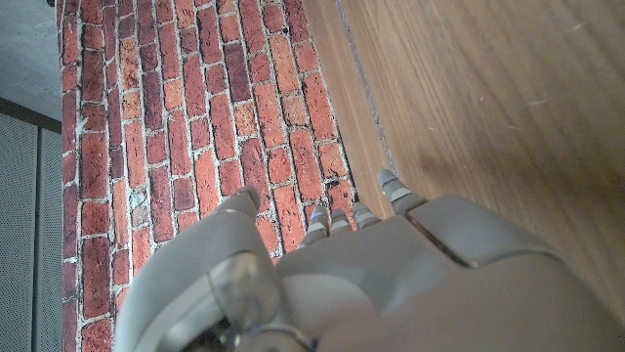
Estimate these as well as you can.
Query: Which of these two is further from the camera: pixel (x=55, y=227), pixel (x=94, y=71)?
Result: Probably pixel (x=55, y=227).
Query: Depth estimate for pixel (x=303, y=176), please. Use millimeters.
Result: Estimated at 567 mm.
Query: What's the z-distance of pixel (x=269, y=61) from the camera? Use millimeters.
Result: About 639 mm from the camera.
